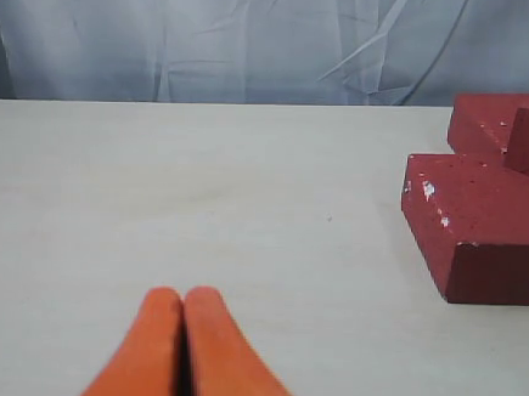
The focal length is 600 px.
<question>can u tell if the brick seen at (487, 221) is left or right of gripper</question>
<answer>With respect to the fingers, the brick seen at (487, 221) is located on the right.</answer>
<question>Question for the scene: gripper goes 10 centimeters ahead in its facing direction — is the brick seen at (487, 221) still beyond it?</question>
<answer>Yes.</answer>
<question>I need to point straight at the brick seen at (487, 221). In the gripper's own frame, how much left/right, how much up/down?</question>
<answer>In gripper coordinates, pointing the fingers straight at the brick seen at (487, 221) calls for a shift of 19.7 centimeters to the right and 9.1 centimeters down.</answer>
